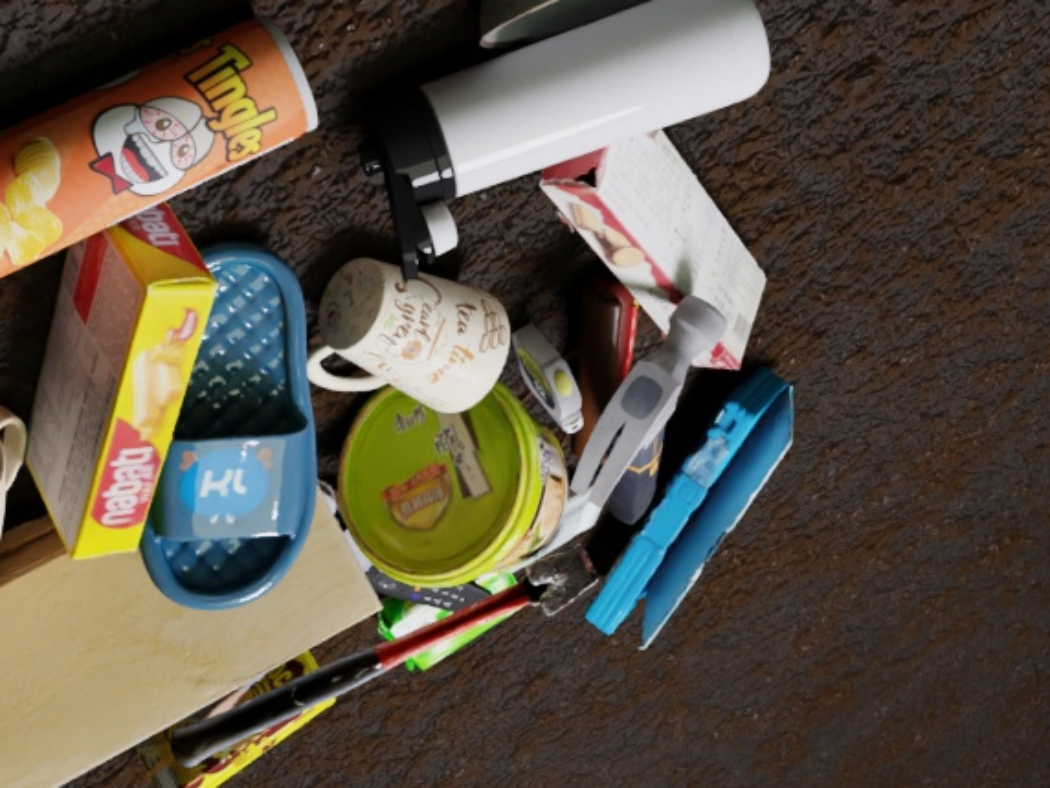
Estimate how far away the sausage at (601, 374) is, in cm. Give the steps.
Edge pixels: (587, 276), (586, 444)
Physical span across the view ≈ 11.8 cm
Apparent span = √((587 − 586)² + (444 − 276)²) = 168 px
Focal length ≈ 1680 px
Depth = focal length × physical span / apparent span = 1680 × 11.8 / 168 = 118.0 cm
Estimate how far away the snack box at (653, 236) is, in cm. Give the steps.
Edge pixels: (589, 155), (740, 367)
Physical span across the view ≈ 16.8 cm
Apparent span = √((740 − 589)² + (367 − 155)²) = 260 px
Depth = focal length × physical span / apparent span = 1680 × 16.8 / 260 = 108.6 cm
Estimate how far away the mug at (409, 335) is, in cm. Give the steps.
Edge pixels: (316, 317), (508, 356)
Physical span across the view ≈ 12.1 cm
Apparent span = √((508 − 316)² + (356 − 317)²) = 196 px
Depth = focal length × physical span / apparent span = 1680 × 12.1 / 196 = 103.7 cm
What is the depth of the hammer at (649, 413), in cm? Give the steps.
Edge pixels: (708, 302), (573, 511)
Physical span across the view ≈ 17.8 cm
Apparent span = √((708 − 573)² + (511 − 302)²) = 249 px
Depth = focal length × physical span / apparent span = 1680 × 17.8 / 249 = 120.1 cm
